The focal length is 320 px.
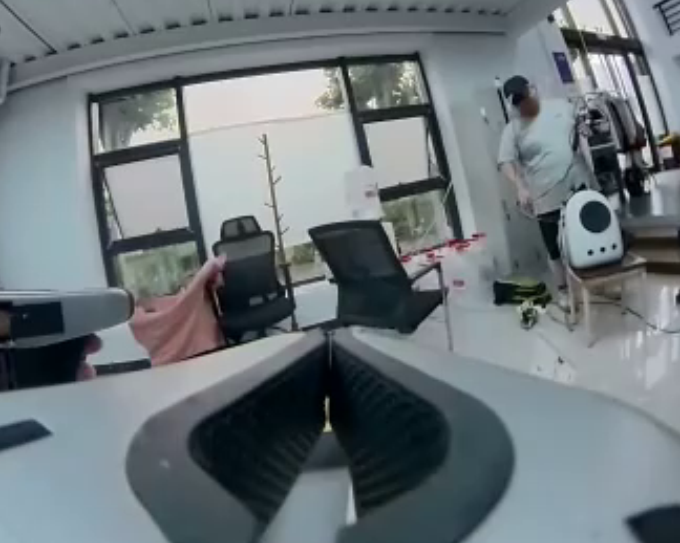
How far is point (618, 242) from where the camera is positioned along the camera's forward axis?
4.729 ft

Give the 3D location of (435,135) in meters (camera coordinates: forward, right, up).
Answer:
(3.242, 1.098, 1.483)

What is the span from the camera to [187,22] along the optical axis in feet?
6.682

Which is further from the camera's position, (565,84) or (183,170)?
(565,84)

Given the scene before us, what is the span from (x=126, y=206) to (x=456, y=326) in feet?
10.232

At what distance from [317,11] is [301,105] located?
0.968 metres

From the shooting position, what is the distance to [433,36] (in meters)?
2.789

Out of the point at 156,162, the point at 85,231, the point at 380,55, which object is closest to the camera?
the point at 85,231

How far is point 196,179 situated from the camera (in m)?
2.741

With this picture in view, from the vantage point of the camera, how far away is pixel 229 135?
9.013ft

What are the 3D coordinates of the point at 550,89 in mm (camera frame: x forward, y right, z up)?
(3181, 2774, 2157)

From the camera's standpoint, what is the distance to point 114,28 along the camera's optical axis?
181.2cm

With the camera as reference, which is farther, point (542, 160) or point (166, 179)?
point (166, 179)

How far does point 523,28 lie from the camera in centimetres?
272.7

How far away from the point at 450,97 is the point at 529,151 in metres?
1.517

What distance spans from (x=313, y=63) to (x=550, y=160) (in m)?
2.461

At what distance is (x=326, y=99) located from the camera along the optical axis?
2917 millimetres

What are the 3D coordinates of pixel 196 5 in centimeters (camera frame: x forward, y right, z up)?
(184.3, -121.1, 212.6)

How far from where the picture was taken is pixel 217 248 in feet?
8.326

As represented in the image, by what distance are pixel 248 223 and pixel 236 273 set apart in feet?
1.485

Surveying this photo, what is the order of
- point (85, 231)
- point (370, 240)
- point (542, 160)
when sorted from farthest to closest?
point (85, 231) → point (542, 160) → point (370, 240)

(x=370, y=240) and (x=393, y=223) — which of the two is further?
(x=393, y=223)

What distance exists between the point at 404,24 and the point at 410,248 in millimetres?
2408
